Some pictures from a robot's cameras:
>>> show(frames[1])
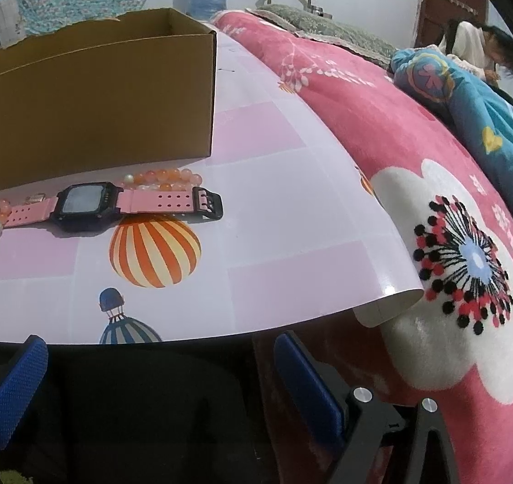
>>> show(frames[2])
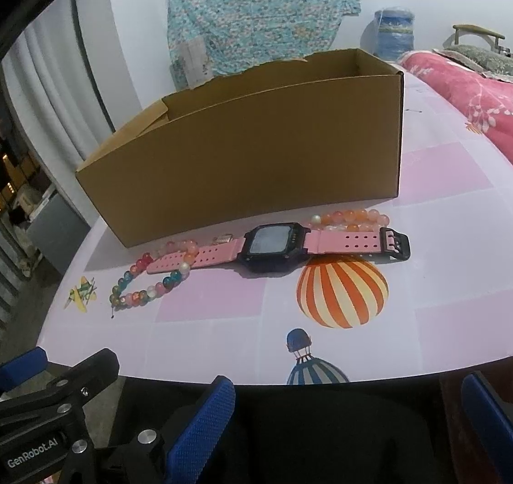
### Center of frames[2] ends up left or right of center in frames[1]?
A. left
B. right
A

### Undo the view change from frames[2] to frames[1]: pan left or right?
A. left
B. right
A

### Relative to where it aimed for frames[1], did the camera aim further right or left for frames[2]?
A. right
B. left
B

